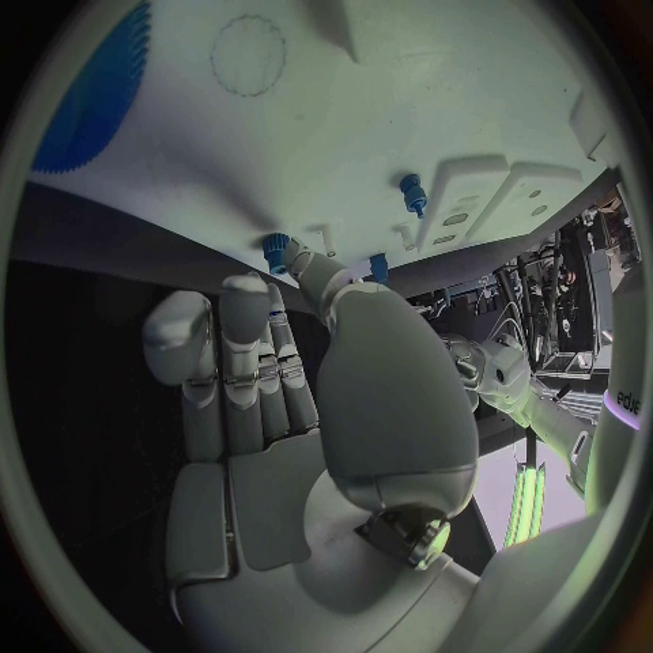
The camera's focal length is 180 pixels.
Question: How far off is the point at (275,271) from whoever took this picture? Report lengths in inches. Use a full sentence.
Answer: In camera coordinates, the point at (275,271) has a depth of 5.2 inches.

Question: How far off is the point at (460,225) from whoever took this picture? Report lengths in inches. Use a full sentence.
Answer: In camera coordinates, the point at (460,225) has a depth of 5.4 inches.

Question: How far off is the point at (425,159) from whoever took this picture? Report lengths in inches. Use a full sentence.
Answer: In camera coordinates, the point at (425,159) has a depth of 3.1 inches.

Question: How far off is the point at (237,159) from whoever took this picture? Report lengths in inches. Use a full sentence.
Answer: In camera coordinates, the point at (237,159) has a depth of 2.5 inches.

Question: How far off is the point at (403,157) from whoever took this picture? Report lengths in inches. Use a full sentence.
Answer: In camera coordinates, the point at (403,157) has a depth of 3.0 inches.

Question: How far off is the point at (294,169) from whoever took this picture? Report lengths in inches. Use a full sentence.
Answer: In camera coordinates, the point at (294,169) has a depth of 3.1 inches.

